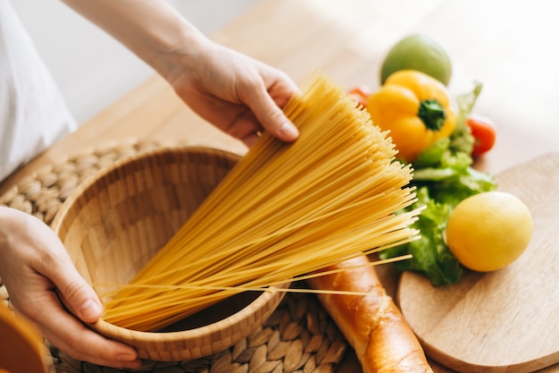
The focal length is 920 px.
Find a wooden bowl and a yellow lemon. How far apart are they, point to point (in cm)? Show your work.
Wooden bowl: pixel (140, 230), depth ≈ 75.1 cm
Yellow lemon: pixel (489, 231), depth ≈ 69.6 cm
Offset in the image plane ≈ 27.4 cm
Depth offset = 75.1 − 69.6 = 5.5 cm
Total distance = √(offset in the image plane² + depth offset²) = √(27.4² + 5.5²) = 27.9 cm
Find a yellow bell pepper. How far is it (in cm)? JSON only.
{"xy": [412, 112], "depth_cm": 79.6}
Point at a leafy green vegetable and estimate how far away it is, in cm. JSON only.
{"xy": [441, 199], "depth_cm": 77.6}
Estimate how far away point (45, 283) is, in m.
0.63
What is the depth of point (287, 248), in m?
0.65
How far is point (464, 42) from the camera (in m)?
0.96
